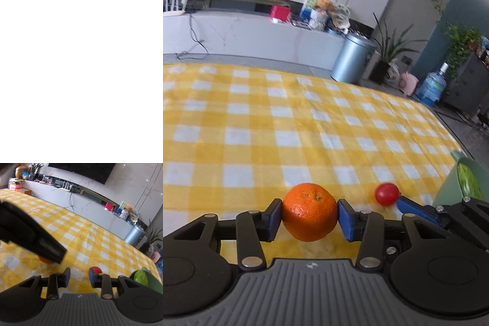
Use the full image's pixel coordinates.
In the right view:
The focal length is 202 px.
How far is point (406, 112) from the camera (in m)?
0.459
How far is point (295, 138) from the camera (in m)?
0.255
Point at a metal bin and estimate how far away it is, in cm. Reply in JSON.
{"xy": [352, 58], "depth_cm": 136.4}
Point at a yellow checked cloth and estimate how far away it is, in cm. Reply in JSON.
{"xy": [257, 127], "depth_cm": 24.7}
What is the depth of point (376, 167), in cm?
27.0
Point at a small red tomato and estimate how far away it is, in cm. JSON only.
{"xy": [386, 193], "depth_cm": 21.4}
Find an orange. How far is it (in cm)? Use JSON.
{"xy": [309, 212], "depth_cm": 12.7}
